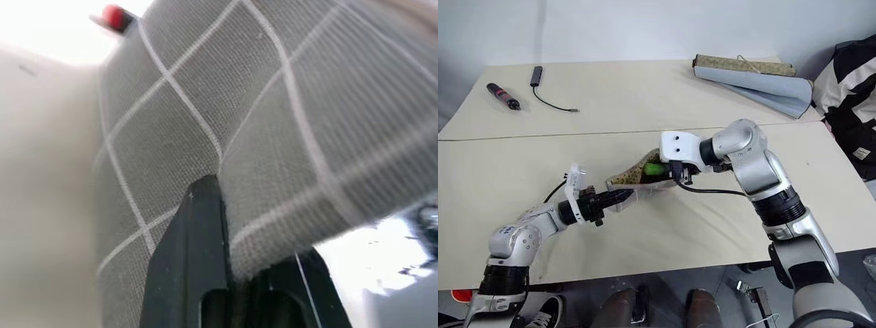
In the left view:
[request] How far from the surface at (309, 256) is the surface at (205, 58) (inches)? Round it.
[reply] 3 in.
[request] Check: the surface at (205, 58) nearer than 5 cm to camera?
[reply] No.
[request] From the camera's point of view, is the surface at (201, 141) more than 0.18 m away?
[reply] No.
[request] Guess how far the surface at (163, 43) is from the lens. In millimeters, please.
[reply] 126 mm.
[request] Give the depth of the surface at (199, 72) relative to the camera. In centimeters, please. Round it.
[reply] 11 cm.
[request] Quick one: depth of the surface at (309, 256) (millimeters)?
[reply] 64 mm.
